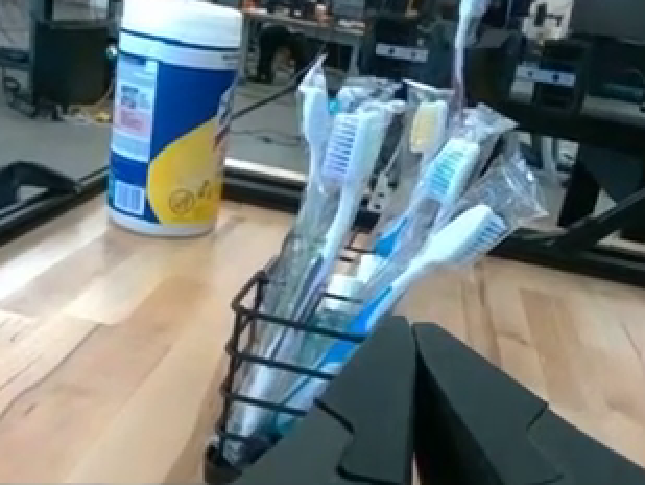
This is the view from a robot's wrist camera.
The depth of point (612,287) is 853mm.
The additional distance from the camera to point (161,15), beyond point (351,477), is 603mm.
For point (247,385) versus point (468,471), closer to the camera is point (468,471).
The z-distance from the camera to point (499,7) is 563mm.
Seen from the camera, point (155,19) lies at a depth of 665mm.
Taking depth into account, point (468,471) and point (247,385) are 345mm apart.
